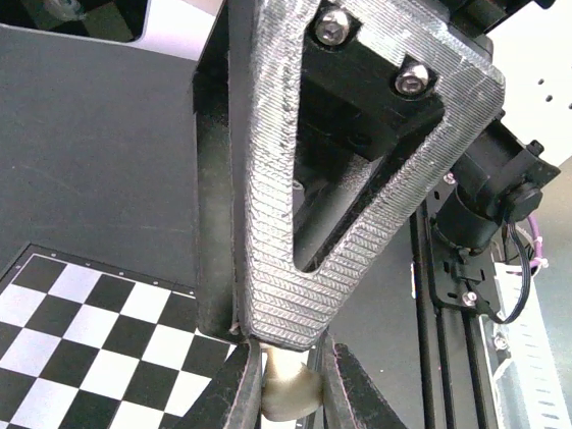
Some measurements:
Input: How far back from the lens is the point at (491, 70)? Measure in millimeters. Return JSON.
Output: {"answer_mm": 89}
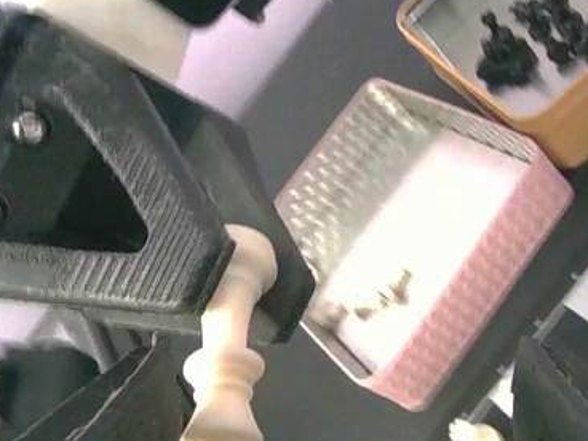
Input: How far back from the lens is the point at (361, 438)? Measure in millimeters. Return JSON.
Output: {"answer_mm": 395}
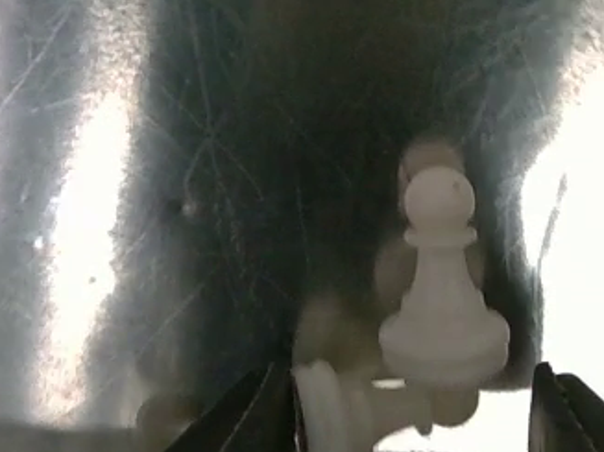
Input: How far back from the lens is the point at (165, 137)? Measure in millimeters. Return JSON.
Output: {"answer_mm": 87}
